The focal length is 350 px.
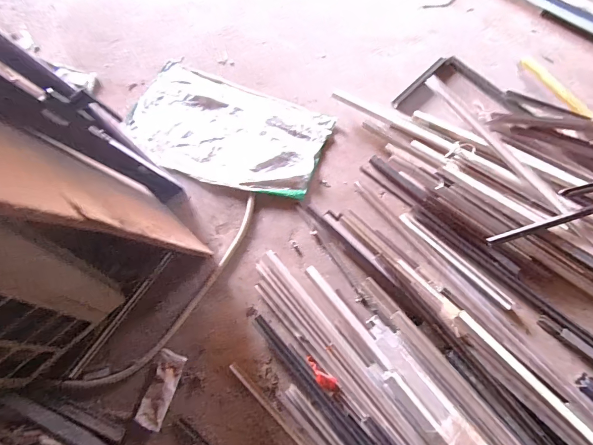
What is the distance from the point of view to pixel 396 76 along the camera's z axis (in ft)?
5.093

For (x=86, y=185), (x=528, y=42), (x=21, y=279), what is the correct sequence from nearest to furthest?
(x=21, y=279), (x=86, y=185), (x=528, y=42)

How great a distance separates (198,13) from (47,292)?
5.067 feet

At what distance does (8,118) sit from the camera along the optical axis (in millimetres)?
589

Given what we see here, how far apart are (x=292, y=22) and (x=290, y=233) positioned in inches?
40.49

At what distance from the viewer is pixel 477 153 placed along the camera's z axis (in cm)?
131.0

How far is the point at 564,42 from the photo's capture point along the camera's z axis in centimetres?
177.3

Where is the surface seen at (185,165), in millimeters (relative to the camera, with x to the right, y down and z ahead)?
(-411, -209, 1247)

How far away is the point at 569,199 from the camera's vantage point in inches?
50.54

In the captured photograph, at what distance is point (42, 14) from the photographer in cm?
150.6

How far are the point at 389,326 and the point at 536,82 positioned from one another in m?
1.246

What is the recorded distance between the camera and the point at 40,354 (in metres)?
0.780

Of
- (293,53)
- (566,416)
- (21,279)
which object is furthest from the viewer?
(293,53)

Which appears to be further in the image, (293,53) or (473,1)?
(473,1)

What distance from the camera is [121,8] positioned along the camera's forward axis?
1.608 m

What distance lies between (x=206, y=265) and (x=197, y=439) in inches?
19.02

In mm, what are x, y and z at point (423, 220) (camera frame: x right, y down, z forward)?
(425, -6, 1244)

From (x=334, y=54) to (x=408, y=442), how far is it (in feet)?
4.745

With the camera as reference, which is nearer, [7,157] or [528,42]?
[7,157]

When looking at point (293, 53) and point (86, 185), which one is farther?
point (293, 53)

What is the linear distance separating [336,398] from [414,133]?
0.949 metres

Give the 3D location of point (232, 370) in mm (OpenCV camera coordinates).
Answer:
(-188, 429, 998)

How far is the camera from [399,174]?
1295 millimetres
